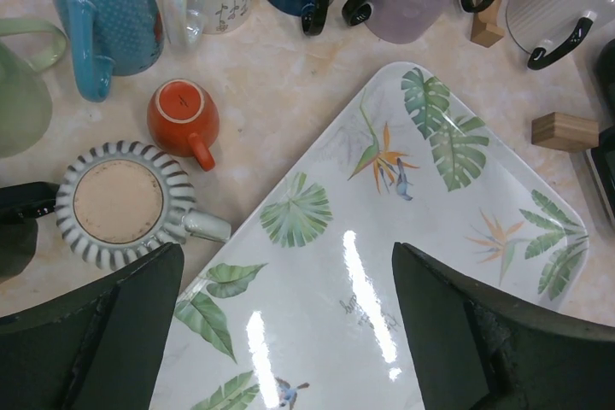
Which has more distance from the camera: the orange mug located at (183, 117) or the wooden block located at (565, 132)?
the wooden block
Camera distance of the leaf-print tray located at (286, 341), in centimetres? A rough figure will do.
approximately 33 cm
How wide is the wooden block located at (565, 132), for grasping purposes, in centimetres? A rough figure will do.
approximately 4 cm
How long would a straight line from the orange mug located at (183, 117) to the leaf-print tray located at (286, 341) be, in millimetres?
approximately 214 mm
